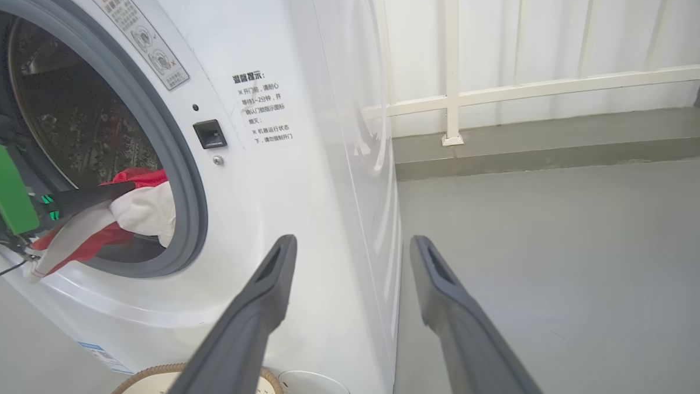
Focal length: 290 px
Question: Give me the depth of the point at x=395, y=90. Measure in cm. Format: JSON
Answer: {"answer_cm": 91.2}

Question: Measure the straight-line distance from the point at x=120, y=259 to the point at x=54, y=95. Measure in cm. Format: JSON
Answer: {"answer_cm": 27.5}

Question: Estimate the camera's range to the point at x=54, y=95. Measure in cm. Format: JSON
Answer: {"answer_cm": 38.6}

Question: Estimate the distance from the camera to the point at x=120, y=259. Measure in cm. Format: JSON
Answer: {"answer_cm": 33.2}

